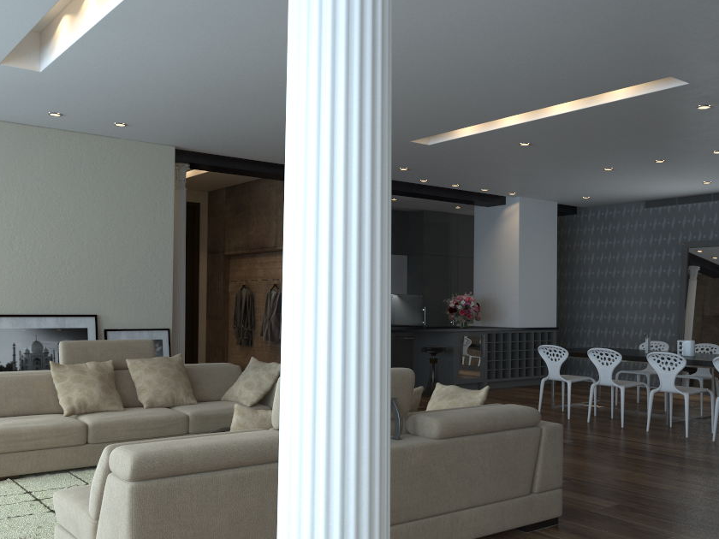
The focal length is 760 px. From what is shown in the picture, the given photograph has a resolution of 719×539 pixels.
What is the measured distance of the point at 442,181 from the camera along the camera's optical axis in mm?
10585

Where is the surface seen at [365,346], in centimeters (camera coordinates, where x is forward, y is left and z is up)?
(113, -1, -11)

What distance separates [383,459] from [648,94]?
572 centimetres

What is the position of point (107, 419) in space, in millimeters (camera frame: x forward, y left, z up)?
(5803, 1910, -1141)

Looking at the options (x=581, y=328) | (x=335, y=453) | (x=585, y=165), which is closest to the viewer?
(x=335, y=453)

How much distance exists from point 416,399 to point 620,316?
9128mm

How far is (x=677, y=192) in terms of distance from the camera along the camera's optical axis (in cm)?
1114

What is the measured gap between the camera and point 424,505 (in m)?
3.71

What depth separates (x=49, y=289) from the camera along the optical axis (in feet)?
25.1

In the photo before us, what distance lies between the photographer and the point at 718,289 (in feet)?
35.9

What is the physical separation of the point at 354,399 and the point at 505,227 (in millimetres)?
11237

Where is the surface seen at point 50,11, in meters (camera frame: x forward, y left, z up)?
(5.45, 2.15, 1.80)

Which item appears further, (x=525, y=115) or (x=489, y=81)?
(x=525, y=115)

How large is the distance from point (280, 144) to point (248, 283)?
3.20 metres

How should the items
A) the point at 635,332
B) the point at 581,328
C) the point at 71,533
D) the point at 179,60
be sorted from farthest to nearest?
the point at 581,328
the point at 635,332
the point at 179,60
the point at 71,533

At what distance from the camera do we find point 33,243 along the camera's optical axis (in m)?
7.59

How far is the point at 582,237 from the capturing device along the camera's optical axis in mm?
13053

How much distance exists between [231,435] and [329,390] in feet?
7.49

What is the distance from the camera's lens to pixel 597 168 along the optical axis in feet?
30.6

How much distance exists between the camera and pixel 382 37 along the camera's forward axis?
1171 millimetres

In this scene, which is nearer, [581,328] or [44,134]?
[44,134]

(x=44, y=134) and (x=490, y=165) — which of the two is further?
(x=490, y=165)

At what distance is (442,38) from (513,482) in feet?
9.20
